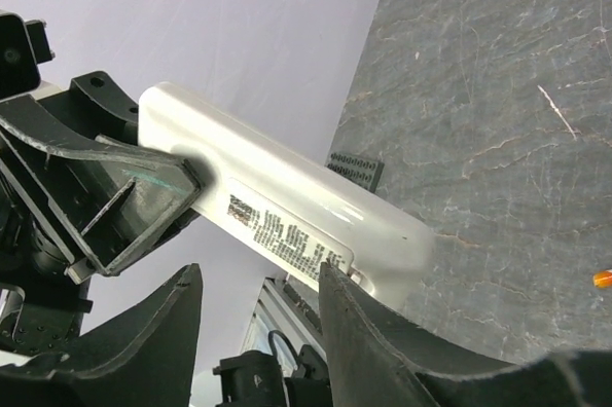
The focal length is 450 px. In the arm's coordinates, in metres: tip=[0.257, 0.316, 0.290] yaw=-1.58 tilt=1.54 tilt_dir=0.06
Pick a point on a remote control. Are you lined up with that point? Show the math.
Remote control: pixel (282, 207)
Going straight down, the gripper lands: right of the picture
Error right in the picture ≈ 0.005 m (measured parallel to the ground, though from here the point appears left of the landing spot)
Error up in the picture ≈ 0.027 m
Picture right, in the arm's axes = (cos(yaw), sin(yaw)) = (cos(-1.58), sin(-1.58)) = (-0.009, -1.000)
Picture up, in the arm's axes = (-sin(yaw), cos(yaw)) = (1.000, -0.009)
Move = error right × picture right + error up × picture up = 0.005 × (-0.009, -1.000) + 0.027 × (1.000, -0.009) = (0.027, -0.005) m
Goal = tip + move = (0.257, 0.316) + (0.027, -0.005) = (0.284, 0.311) m
Distance to move = √(0.027² + (-0.005)²) = 0.027 m
Lined up (within 0.02 m)? 0.027 ≥ 0.02, so no
